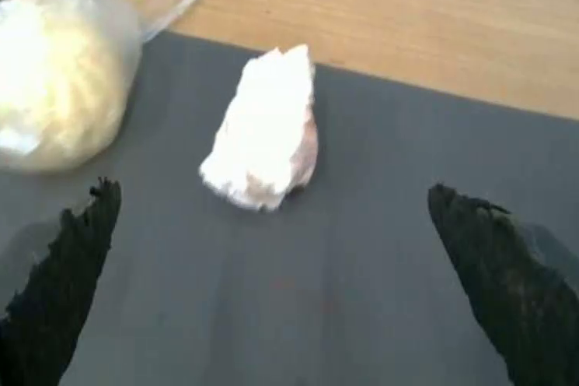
**Question:** Tell me if the crumpled white tissue at (265,130) is wider than 3.7 centimeters.
**Answer:** Yep.

**Question:** What's the distance from my viewpoint to the crumpled white tissue at (265,130)? Give it in centimetres. Tell me briefly.
**Answer:** The estimated depth of the crumpled white tissue at (265,130) from the camera is 20.8 centimeters.

